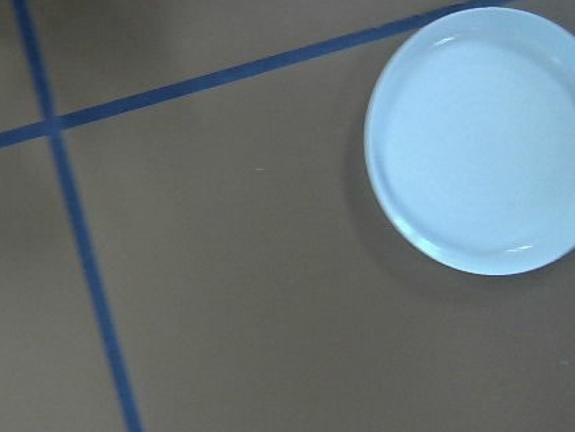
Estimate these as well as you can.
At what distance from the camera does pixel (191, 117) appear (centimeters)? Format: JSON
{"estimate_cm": 41.6}
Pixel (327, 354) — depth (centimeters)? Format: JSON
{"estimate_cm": 42.7}
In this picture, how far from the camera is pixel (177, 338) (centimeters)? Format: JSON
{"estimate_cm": 41.1}
